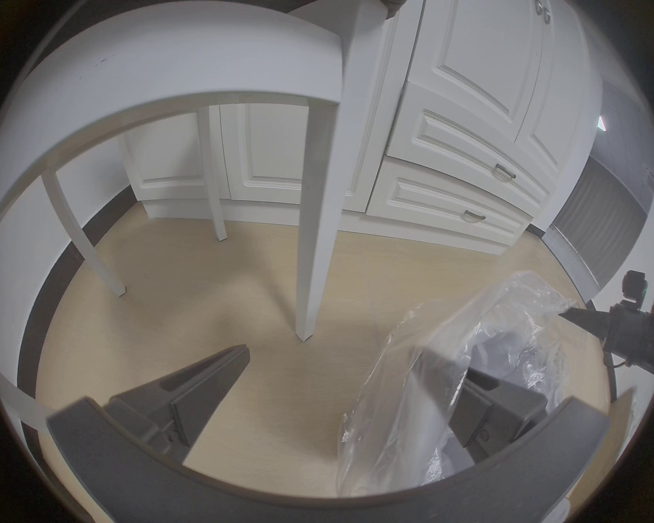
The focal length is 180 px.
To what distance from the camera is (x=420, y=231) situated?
1.882ft

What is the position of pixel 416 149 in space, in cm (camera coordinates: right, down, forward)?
(22.0, -27.6, 35.6)

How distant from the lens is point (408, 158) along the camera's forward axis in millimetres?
375

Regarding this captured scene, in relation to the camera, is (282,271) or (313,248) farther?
(282,271)

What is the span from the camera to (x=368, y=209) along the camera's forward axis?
1.653 ft

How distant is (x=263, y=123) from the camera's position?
1.059ft

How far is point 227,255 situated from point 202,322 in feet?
0.634

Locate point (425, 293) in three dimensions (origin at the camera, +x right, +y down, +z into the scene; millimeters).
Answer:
(273, 85, 445)

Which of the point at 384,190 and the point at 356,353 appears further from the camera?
the point at 384,190

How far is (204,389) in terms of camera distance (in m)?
0.052

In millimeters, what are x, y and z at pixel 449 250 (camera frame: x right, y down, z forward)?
(484, -47, 610)

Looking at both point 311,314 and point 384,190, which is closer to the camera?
point 311,314

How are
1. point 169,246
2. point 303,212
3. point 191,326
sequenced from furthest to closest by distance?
point 169,246 > point 191,326 > point 303,212

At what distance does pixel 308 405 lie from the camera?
0.797 feet

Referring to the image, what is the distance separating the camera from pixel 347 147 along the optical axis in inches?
3.77

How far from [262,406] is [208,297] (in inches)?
9.75

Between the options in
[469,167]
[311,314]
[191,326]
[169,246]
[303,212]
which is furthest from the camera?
[169,246]

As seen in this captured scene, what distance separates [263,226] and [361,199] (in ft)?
1.019

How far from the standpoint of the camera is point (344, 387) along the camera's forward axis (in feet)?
0.888

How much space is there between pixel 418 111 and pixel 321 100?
40.0 centimetres

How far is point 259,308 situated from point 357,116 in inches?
14.12

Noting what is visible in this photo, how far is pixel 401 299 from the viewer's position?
1.389 ft

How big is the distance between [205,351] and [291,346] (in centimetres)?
16.6
